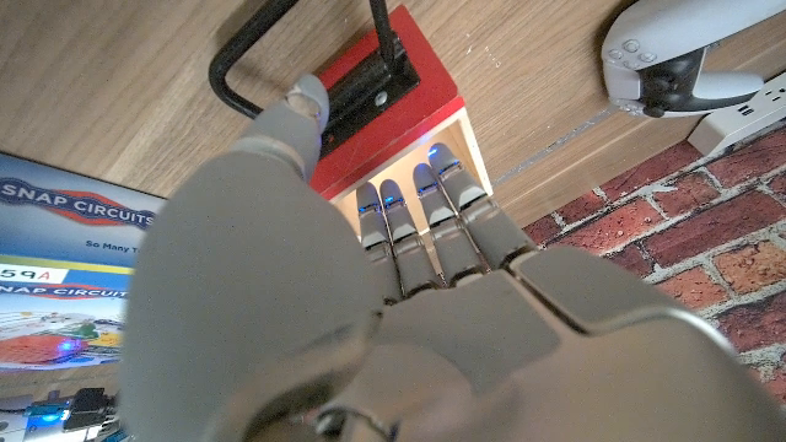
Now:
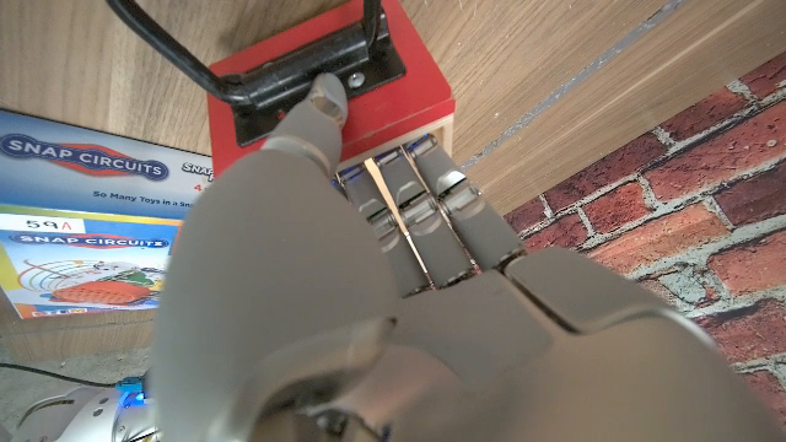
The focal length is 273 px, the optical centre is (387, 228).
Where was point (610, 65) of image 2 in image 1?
[522, 170]
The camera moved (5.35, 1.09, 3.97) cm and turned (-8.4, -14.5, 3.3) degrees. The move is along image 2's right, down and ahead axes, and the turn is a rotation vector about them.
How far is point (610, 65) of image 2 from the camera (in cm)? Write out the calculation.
In image 1: (522, 170)
Lens distortion: small, but non-square pixels can throw off triangulation
Estimated depth ~ 29.7 cm
